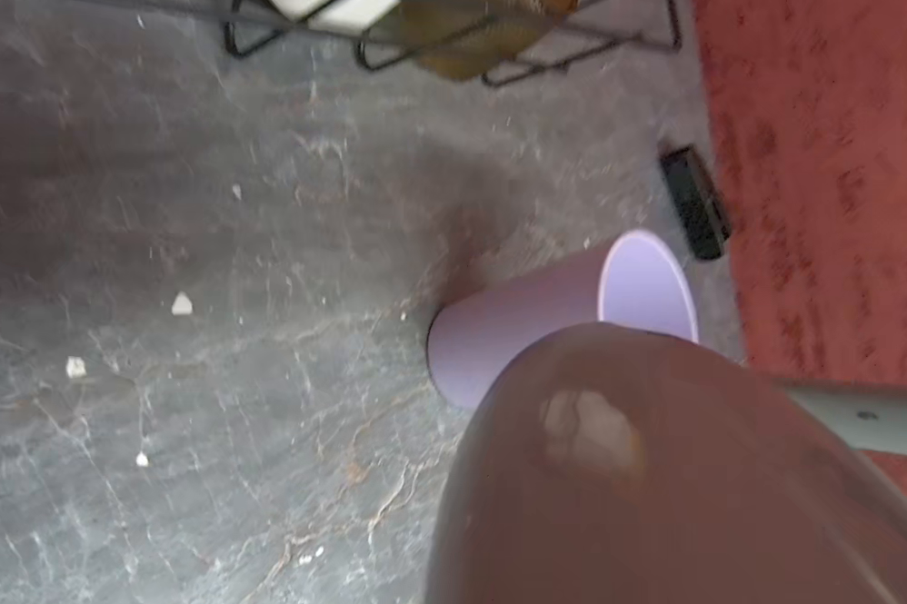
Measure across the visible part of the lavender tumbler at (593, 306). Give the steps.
Real size ≈ 14.5 cm
Opposite edges: (427, 356), (686, 279)
Size in the image = √((686 − 427)² + (356 − 279)²) = 270 px
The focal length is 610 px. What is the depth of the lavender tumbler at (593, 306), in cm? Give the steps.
Distance = focal length × real size ÷ size in the image = 610 × 14.5 ÷ 270 = 32.8 cm
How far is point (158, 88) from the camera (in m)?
0.279
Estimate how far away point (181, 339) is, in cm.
27.1
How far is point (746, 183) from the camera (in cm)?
71.9
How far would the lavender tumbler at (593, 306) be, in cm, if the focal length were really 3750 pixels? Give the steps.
Distance = focal length × real size ÷ size in the image = 3750 × 14.5 ÷ 270 = 201.4 cm
